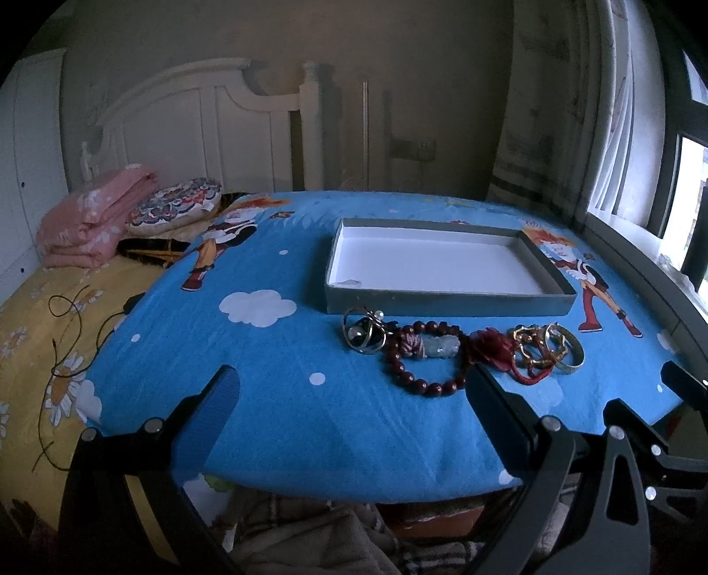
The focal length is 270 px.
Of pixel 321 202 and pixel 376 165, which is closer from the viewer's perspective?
pixel 321 202

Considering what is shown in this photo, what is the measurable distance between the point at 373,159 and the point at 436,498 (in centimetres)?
107.2

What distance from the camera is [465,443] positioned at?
162mm

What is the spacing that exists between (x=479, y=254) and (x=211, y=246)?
417 mm

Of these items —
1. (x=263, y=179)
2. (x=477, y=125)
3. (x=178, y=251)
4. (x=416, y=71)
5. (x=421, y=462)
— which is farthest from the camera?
(x=263, y=179)

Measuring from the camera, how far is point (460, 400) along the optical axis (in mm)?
191

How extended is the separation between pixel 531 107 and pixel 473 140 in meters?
0.35

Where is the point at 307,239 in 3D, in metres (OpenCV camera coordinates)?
(-0.070, -0.080, 0.411)

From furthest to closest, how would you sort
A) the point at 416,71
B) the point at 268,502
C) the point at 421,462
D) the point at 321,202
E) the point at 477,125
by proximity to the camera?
the point at 477,125 > the point at 416,71 > the point at 321,202 > the point at 268,502 > the point at 421,462

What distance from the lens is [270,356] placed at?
0.23 m

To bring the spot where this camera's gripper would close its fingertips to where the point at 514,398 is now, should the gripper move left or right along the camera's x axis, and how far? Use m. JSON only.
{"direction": "right", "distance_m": 0.055}

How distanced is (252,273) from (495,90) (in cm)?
111.3

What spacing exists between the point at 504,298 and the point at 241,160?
3.634 feet

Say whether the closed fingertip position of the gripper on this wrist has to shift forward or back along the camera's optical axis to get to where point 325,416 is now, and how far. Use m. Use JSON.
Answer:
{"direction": "forward", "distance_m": 0.054}

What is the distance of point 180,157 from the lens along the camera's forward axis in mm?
951

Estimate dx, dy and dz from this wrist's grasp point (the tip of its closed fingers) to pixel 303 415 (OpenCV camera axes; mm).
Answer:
(-37, 57, 54)

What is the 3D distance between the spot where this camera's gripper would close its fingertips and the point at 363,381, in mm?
88

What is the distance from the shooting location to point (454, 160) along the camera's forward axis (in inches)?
37.55

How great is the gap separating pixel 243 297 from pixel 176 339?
3.67 inches

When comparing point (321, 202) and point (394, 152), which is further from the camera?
point (394, 152)

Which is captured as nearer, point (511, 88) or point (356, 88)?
point (511, 88)

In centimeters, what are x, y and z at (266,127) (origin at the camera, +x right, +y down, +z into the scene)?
(-34.1, -64.7, 89.9)

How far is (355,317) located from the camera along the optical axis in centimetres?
26.9

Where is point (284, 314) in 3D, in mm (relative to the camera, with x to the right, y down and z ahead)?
(-70, 24, 274)

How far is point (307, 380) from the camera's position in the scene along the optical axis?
211 millimetres

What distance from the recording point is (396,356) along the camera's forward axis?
0.22m

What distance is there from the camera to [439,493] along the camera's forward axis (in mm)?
135
